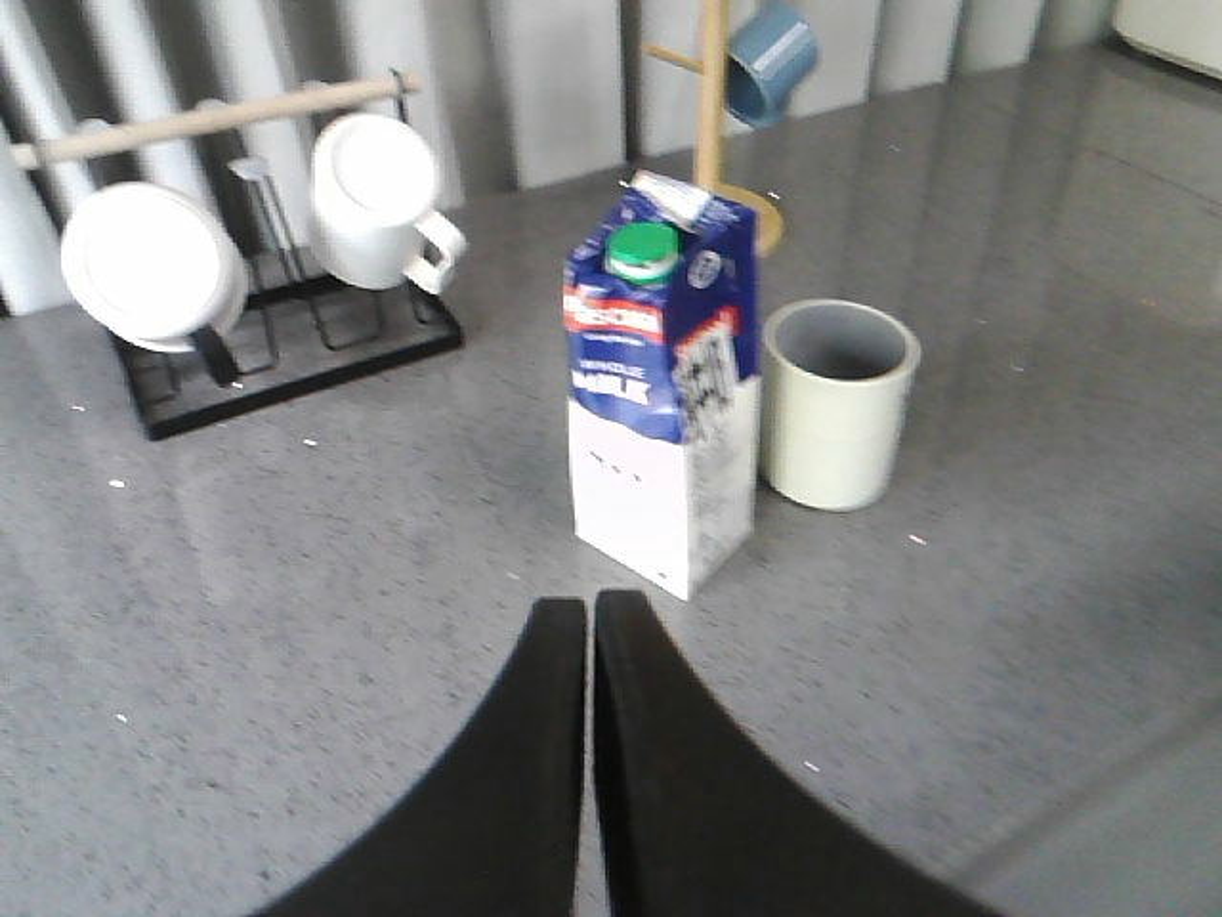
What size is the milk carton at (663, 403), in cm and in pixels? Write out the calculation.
True span ≈ 21.5 cm
Opposite edges: (655, 176), (670, 590)
Span in the image = √((670 - 655)² + (590 - 176)²) = 414 px
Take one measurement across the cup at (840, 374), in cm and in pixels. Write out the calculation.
True span ≈ 12.3 cm
Opposite edges: (838, 511), (842, 300)
Span in the image = √((842 - 838)² + (511 - 300)²) = 211 px
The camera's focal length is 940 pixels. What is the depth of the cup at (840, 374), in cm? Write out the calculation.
Depth = focal length · true span / span in the image = 940 · 12.3 / 211 = 54.8 cm
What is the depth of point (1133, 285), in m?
0.739
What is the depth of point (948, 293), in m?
0.734
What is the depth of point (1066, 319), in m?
0.705
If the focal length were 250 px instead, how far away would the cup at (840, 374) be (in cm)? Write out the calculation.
Depth = focal length · true span / span in the image = 250 · 12.3 / 211 = 14.6 cm
